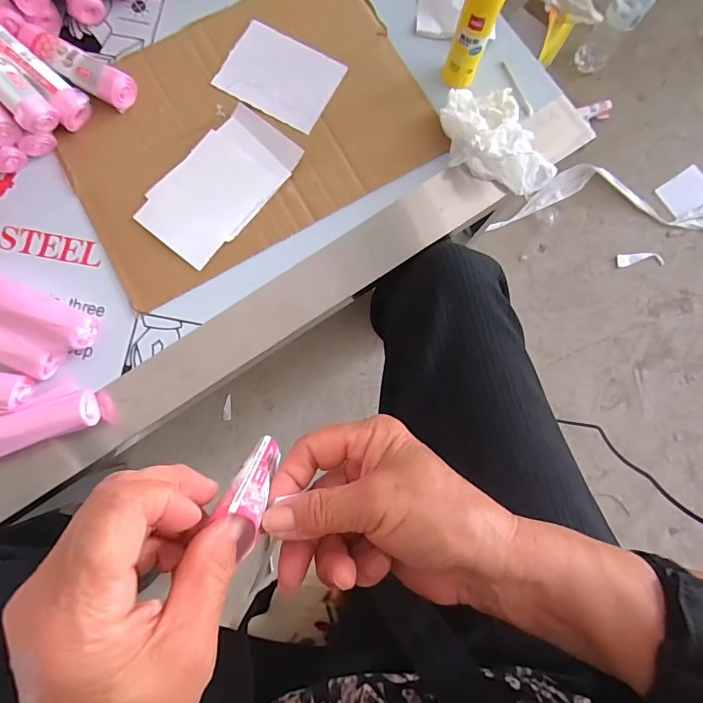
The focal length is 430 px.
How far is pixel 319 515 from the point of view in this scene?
0.21 m

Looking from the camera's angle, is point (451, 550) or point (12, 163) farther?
point (12, 163)

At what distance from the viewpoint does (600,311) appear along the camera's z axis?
87.5cm

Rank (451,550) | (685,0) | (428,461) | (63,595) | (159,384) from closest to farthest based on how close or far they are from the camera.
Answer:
(63,595) → (451,550) → (428,461) → (159,384) → (685,0)

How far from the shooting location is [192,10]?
0.41 meters

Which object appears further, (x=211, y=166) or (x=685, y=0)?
(x=685, y=0)

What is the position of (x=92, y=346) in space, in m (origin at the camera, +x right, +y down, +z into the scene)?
(-0.228, -0.006, 0.382)

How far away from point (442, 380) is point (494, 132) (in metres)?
0.21

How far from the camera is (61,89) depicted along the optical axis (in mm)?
369

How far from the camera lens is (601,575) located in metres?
0.19

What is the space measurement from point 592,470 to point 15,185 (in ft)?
3.20

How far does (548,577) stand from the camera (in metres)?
0.19

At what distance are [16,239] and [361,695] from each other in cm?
44.9

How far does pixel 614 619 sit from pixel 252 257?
345 mm

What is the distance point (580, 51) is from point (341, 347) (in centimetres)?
81.0

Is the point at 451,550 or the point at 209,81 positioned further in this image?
the point at 209,81

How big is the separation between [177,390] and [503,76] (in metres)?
0.43

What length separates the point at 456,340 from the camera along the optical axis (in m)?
0.35

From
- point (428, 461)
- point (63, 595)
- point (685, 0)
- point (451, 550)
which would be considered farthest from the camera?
point (685, 0)

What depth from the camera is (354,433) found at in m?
0.23

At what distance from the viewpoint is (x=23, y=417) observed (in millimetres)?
353

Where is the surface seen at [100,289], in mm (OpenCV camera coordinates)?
(-226, -57, 386)

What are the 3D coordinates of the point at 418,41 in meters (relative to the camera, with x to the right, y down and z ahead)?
(0.065, -0.305, 0.410)
